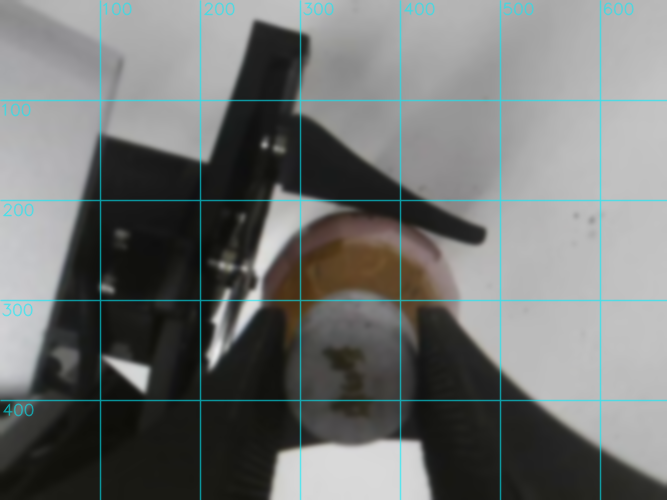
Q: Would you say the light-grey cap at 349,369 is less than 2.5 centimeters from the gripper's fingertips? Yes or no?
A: Yes.
